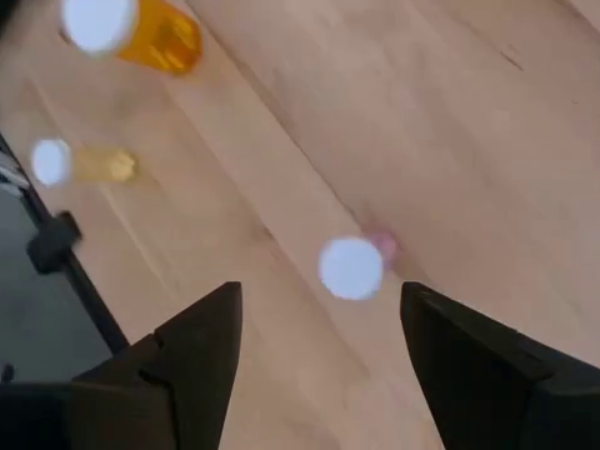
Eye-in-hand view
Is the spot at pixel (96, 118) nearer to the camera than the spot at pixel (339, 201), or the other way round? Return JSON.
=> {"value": "spot at pixel (339, 201)"}
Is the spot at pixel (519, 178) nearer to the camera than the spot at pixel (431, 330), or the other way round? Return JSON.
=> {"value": "spot at pixel (431, 330)"}
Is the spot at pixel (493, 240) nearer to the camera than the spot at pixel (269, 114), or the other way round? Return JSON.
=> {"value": "spot at pixel (493, 240)"}
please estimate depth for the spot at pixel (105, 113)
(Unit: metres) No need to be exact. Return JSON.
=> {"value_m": 0.29}
